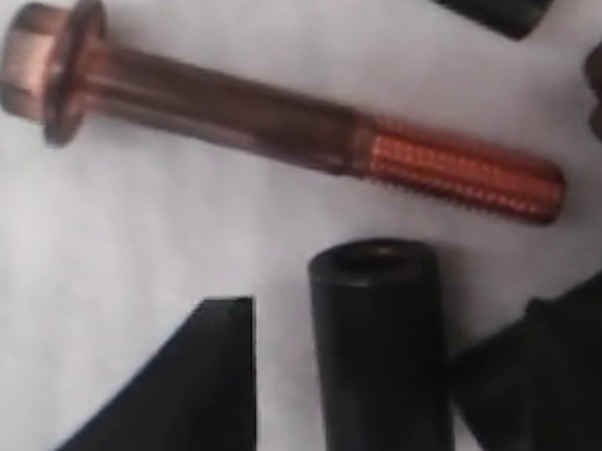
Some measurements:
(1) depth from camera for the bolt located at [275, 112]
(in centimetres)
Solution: Estimated at 12.4 cm.
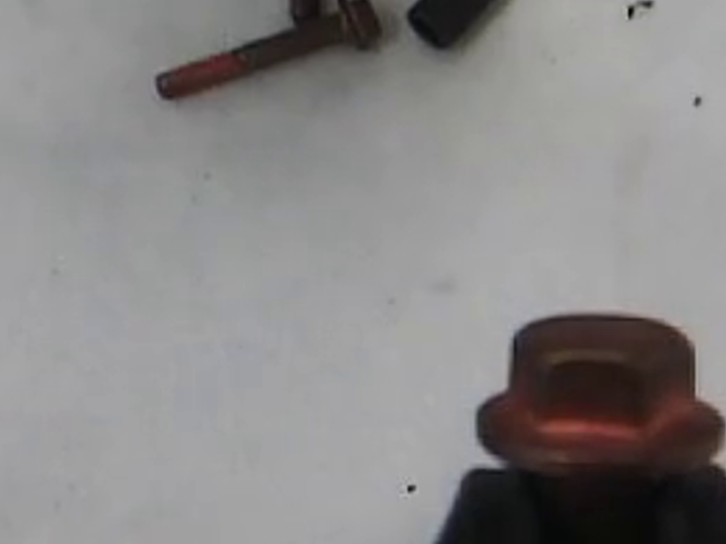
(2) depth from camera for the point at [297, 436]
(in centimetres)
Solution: Estimated at 40.4 cm.
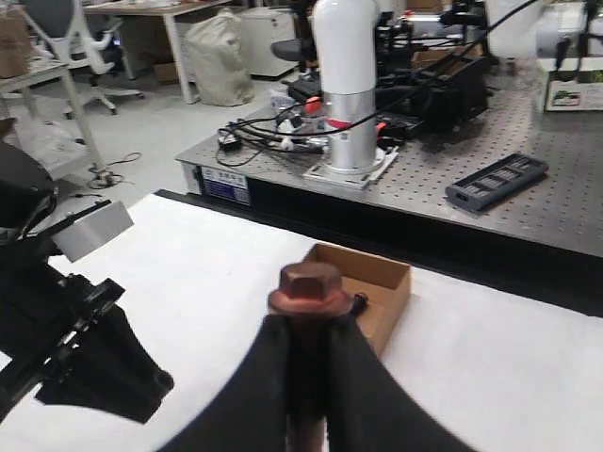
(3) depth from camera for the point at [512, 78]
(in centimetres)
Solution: Estimated at 118.1 cm.
